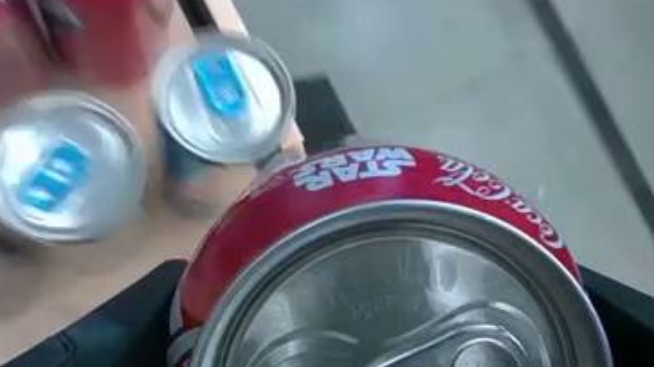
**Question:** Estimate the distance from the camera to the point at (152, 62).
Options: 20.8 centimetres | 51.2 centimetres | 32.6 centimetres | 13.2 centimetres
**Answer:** 32.6 centimetres

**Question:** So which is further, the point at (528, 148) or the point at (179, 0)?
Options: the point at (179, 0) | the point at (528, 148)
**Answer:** the point at (528, 148)

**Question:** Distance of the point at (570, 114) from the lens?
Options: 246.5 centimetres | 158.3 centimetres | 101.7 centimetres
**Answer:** 158.3 centimetres

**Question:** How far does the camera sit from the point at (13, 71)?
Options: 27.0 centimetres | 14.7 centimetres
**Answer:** 27.0 centimetres

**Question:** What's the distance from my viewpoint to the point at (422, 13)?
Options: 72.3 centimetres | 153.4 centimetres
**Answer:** 153.4 centimetres

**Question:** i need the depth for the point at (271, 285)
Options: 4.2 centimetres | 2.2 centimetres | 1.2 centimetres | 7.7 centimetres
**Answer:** 7.7 centimetres

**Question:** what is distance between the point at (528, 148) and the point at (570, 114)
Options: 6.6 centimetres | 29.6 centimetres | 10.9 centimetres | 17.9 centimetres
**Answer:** 17.9 centimetres

